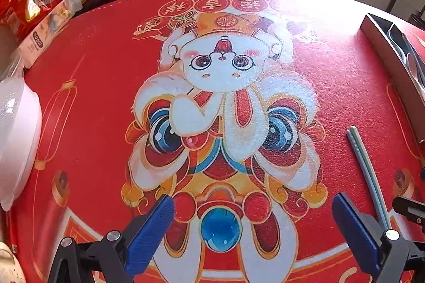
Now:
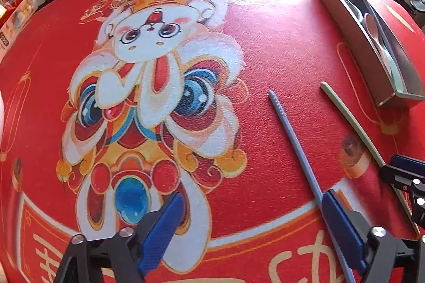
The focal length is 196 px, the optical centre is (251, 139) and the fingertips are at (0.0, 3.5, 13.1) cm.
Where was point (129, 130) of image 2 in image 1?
[216, 162]
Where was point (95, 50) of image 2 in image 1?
[161, 71]
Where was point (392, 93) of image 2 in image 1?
out of view
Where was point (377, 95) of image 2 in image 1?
[418, 131]
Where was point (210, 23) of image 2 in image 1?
[281, 60]
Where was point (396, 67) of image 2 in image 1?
out of view
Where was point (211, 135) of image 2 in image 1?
[298, 170]
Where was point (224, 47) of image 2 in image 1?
[299, 86]
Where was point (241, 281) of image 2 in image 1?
out of view
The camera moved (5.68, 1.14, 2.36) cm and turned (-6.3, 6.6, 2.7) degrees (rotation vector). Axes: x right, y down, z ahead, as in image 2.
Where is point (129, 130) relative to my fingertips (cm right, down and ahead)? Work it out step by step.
Same point in image 1: (216, 162)
Lens distortion: too large to triangulate
Estimated depth ≈ 14.9 cm
Right of the camera ≈ -10.9 cm
Down from the camera ≈ -0.7 cm
Offset = (right, down, depth) - fingertips = (-10.9, -0.7, 14.9) - (0.0, 3.5, 13.1) = (-10.9, -4.2, 1.8) cm
Between the fingers? no
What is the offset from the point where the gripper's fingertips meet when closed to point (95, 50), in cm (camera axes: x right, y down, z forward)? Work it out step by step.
Same point in image 1: (161, 71)
Lens distortion: too large to triangulate
Estimated depth ≈ 17.0 cm
Right of the camera ≈ -20.0 cm
Down from the camera ≈ -11.3 cm
Offset = (right, down, depth) - fingertips = (-20.0, -11.3, 17.0) - (0.0, 3.5, 13.1) = (-20.0, -14.8, 3.9) cm
Between the fingers? no
